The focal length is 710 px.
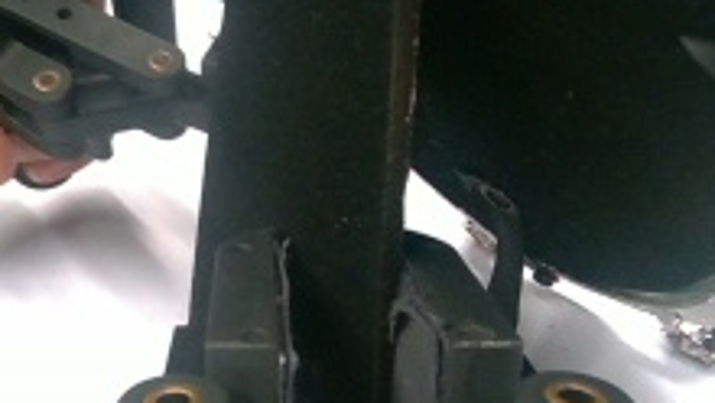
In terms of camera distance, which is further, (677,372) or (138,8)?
(138,8)

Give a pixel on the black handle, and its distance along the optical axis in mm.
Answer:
(313,99), 97 mm

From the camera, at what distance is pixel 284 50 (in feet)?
0.32

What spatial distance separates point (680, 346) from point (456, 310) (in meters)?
0.10

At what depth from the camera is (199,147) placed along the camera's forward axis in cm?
27.3

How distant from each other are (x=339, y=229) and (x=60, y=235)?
0.632 feet

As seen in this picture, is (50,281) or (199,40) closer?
(50,281)

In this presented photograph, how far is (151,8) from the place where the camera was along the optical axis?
0.617ft

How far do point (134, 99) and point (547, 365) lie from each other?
110 mm

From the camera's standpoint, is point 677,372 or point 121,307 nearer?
point 677,372

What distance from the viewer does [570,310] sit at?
176 millimetres

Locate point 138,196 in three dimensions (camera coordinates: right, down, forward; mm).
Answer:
(-83, -2, 258)

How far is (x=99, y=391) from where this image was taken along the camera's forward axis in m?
0.19

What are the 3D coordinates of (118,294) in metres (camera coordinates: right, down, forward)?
(-0.077, 0.030, 0.220)

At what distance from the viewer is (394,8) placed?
95 millimetres

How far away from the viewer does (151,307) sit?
0.695 feet

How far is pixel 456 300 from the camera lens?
0.269 ft

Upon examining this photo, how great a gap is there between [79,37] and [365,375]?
9.7 centimetres
